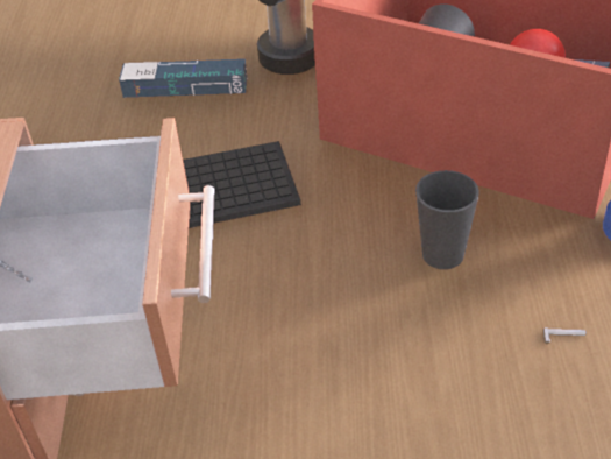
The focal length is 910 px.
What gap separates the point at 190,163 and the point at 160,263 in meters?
0.48

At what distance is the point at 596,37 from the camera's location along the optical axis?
1.31 metres

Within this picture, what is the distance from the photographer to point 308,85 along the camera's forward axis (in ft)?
4.61

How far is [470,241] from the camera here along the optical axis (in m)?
1.14

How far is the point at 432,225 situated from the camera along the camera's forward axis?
3.450 ft

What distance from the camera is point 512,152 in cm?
114.9

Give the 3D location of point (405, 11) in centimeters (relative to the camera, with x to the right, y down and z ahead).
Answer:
(16.0, -34.8, 143.4)

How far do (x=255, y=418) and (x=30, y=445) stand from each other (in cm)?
22.5

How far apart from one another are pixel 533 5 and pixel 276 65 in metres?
0.40

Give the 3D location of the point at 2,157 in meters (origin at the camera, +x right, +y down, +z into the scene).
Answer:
(-0.297, -0.070, 0.903)

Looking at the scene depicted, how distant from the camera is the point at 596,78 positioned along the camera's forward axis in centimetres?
102.1

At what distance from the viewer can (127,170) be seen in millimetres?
981

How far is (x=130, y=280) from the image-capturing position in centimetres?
94.2

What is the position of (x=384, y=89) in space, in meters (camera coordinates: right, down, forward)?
(0.104, -0.185, 1.186)

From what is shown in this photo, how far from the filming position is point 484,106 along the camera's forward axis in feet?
3.69
